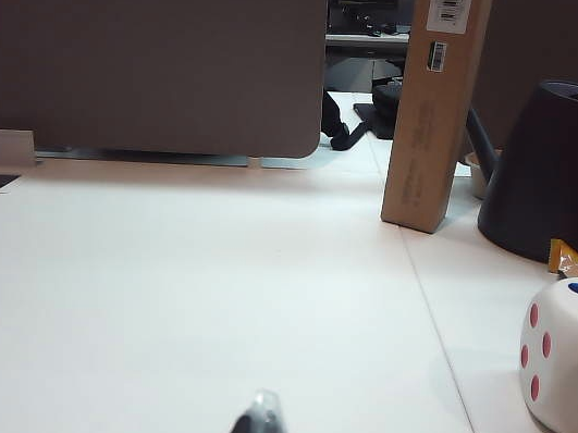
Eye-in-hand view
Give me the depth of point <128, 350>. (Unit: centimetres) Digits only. 37.6
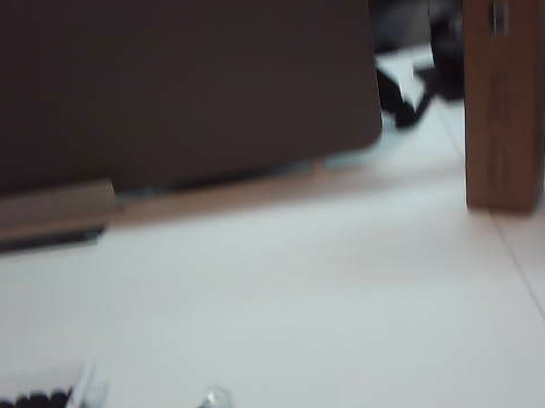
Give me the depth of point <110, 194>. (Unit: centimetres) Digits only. 81.6
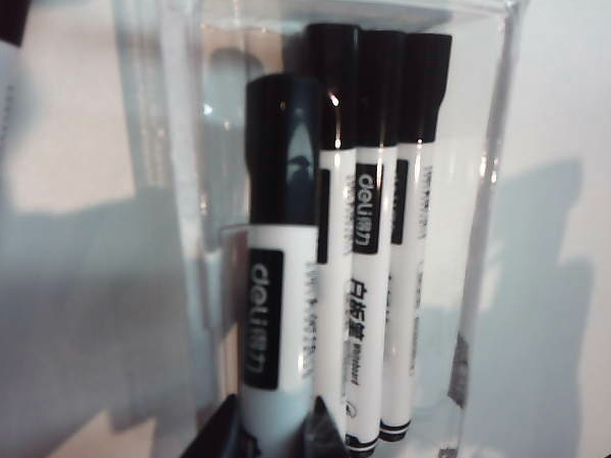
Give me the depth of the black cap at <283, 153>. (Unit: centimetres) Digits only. 9.2
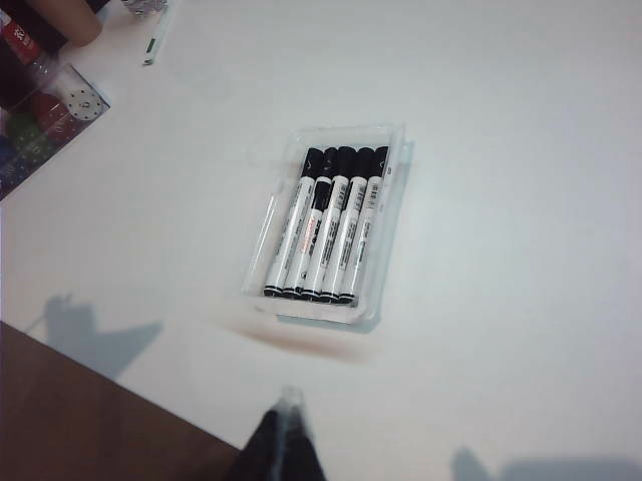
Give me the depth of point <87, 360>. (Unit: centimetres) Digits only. 39.6
